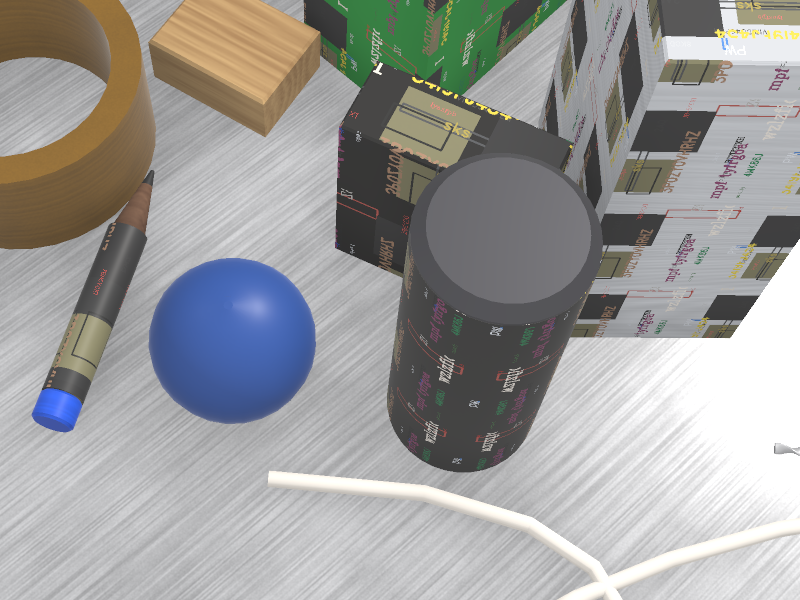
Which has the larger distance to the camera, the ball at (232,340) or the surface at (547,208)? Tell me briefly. the ball at (232,340)
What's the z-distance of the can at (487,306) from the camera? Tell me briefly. About 13.8 inches.
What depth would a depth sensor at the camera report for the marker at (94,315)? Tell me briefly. It's about 18.6 inches away.
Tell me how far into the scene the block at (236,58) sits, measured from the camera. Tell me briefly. About 20.1 inches from the camera.
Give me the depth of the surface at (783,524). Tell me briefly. Approximately 18.2 inches.
